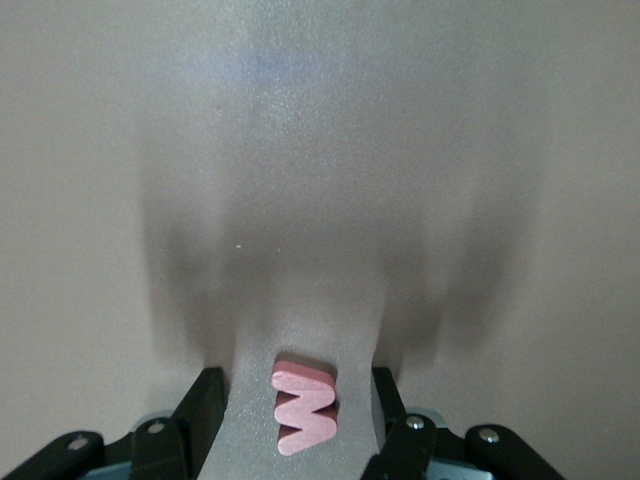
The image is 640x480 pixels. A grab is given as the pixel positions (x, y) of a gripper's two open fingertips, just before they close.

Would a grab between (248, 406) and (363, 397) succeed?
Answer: Yes

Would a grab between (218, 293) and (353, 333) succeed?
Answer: No

